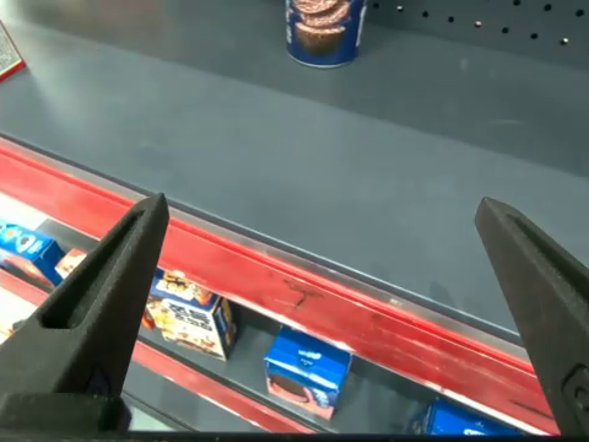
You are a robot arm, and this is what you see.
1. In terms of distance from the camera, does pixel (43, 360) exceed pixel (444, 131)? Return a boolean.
false
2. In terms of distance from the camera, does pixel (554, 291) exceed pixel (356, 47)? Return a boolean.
false
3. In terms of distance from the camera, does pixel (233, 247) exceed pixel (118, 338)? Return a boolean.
true
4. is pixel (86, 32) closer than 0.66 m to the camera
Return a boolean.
true
